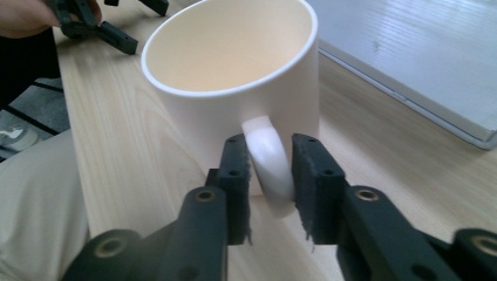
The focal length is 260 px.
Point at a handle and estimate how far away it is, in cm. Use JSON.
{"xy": [264, 144], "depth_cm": 8.9}
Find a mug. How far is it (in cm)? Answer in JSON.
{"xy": [230, 67], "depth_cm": 18.6}
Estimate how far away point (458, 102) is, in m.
0.155
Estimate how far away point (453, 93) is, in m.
0.160
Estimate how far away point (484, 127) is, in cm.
14.2
